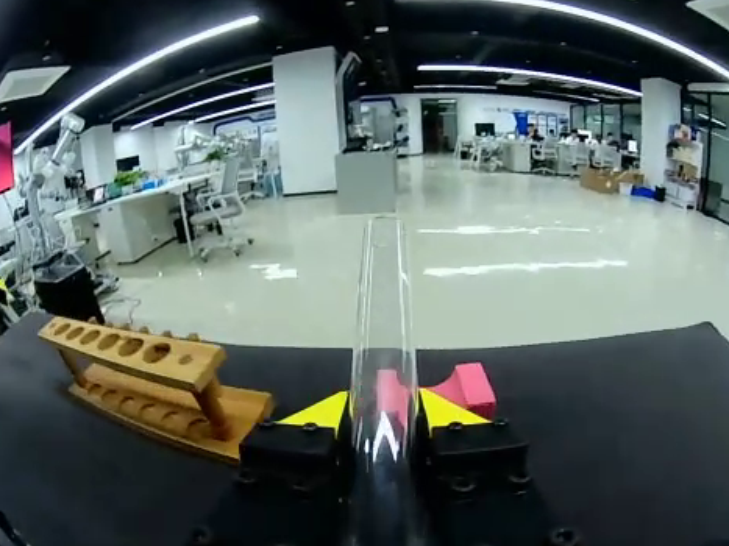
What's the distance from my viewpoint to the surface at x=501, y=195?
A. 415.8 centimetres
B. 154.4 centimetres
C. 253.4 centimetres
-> A.
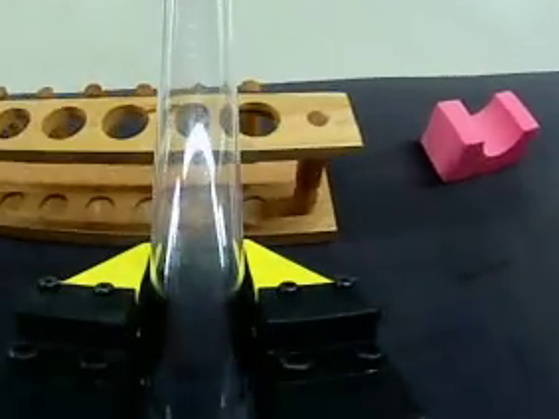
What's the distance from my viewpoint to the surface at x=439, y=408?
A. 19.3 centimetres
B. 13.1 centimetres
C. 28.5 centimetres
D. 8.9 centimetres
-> A.
